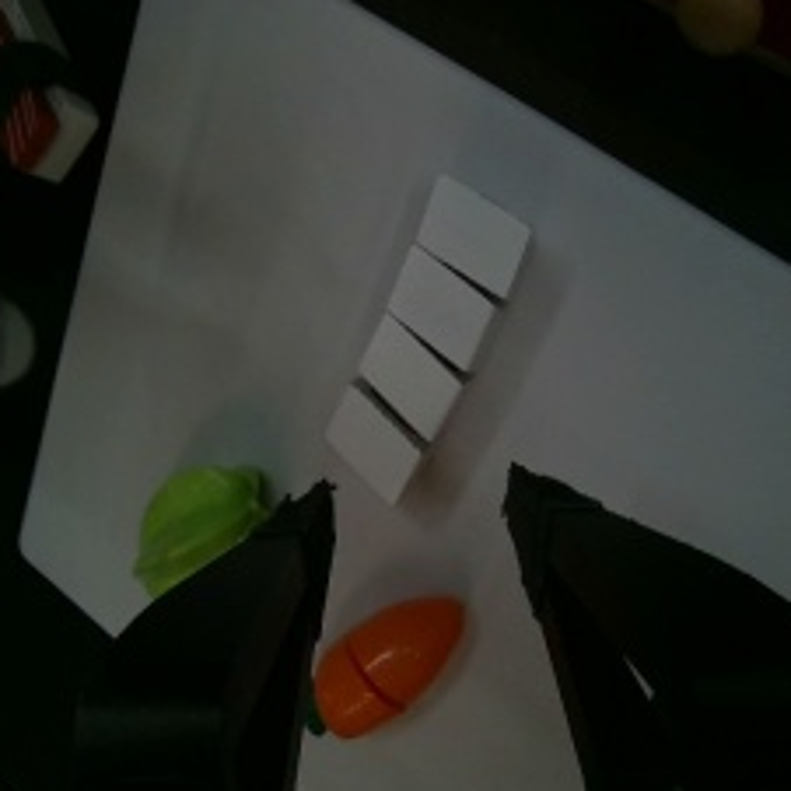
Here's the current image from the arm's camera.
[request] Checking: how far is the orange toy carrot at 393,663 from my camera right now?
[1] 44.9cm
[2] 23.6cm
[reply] [2] 23.6cm
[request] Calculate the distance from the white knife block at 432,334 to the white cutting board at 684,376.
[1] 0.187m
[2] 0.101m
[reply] [2] 0.101m
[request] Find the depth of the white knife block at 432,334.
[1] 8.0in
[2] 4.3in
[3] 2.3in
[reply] [1] 8.0in
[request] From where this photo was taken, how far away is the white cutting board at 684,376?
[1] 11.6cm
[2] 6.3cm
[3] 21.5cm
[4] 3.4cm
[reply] [3] 21.5cm
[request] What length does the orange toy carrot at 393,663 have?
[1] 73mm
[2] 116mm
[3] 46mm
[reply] [1] 73mm
